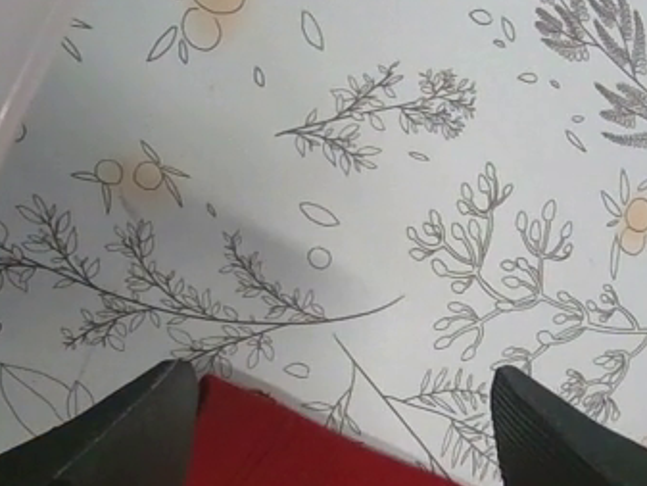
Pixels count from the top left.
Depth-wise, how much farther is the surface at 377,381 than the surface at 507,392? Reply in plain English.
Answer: Roughly 8 cm farther from the camera.
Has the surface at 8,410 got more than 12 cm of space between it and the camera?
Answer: yes
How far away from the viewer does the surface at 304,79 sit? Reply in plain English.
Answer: I'd estimate 19 cm.
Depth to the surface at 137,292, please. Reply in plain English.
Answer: Somewhere near 18 cm.
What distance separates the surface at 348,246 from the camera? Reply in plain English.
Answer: Its depth is about 20 cm.
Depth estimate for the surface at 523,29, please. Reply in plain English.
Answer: Around 21 cm.
